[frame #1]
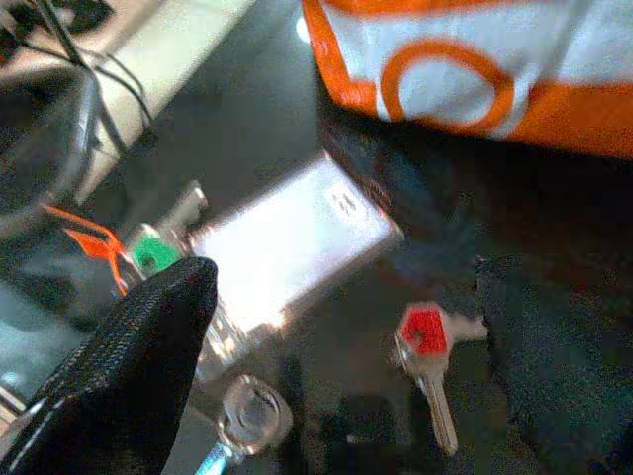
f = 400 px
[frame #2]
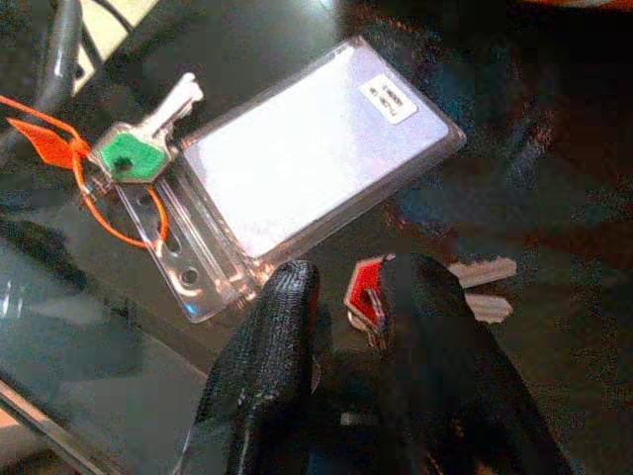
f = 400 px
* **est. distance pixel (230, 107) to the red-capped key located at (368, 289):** 9 cm.
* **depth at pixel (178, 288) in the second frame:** 12 cm.
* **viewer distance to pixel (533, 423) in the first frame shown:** 8 cm.
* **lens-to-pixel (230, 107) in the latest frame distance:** 15 cm.
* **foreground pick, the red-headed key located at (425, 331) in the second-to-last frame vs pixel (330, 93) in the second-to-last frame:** The red-headed key located at (425, 331) in the second-to-last frame.
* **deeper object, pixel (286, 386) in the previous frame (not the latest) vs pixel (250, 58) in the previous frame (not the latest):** Pixel (250, 58) in the previous frame (not the latest).
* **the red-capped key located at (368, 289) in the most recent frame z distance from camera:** 11 cm.
